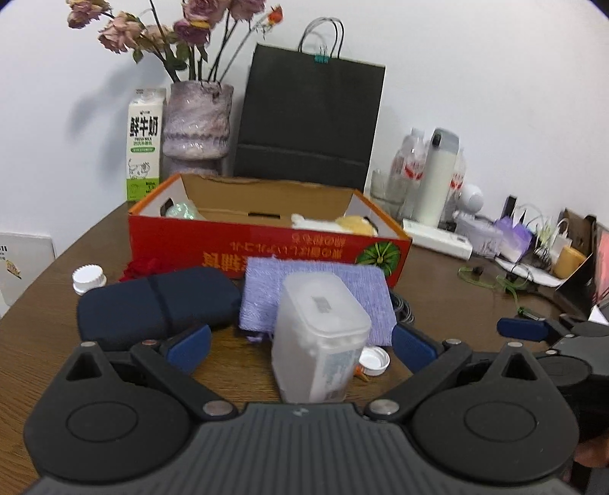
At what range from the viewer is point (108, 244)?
0.34 metres

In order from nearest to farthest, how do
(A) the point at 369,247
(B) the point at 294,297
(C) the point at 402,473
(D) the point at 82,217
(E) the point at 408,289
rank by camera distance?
(C) the point at 402,473
(B) the point at 294,297
(A) the point at 369,247
(E) the point at 408,289
(D) the point at 82,217

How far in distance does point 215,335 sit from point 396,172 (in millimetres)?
573

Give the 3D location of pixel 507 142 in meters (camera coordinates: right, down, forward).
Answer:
(0.627, -0.343, 0.645)

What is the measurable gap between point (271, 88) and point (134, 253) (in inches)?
14.68

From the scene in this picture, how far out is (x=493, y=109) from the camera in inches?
23.52

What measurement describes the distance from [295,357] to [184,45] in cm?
54.7

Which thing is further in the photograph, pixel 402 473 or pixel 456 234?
pixel 456 234

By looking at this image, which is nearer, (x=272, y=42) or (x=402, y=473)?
(x=402, y=473)

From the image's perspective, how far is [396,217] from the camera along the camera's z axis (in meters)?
0.61

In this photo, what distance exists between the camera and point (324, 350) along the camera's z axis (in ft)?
0.47

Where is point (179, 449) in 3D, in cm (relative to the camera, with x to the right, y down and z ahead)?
(-2.4, 3.8, 4.3)

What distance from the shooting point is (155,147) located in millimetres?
479

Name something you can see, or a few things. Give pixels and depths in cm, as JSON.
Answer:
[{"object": "red cardboard box", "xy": [266, 243], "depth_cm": 29.9}, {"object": "translucent plastic container", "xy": [319, 335], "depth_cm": 14.3}, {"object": "purple cloth", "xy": [262, 294], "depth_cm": 24.0}, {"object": "tabletop", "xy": [437, 289], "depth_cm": 37.8}]

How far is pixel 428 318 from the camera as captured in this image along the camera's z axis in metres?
0.31

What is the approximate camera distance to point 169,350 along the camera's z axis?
0.319 feet

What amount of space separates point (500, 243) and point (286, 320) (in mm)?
586

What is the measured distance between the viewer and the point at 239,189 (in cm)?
49.6
